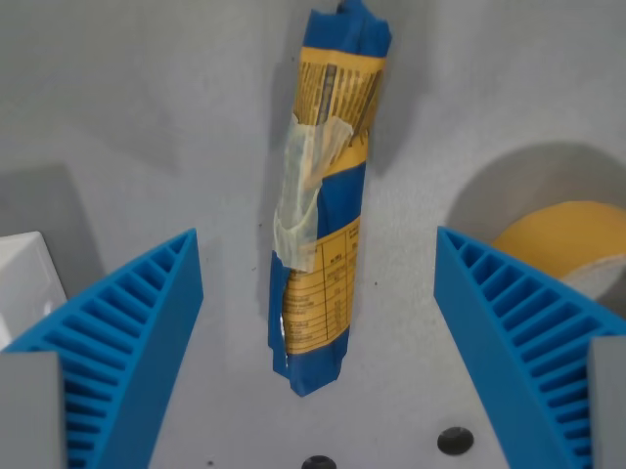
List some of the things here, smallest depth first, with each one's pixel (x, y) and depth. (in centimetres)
- yellow tape roll: [559, 239]; 22.7 cm
- white box: [30, 287]; 23.9 cm

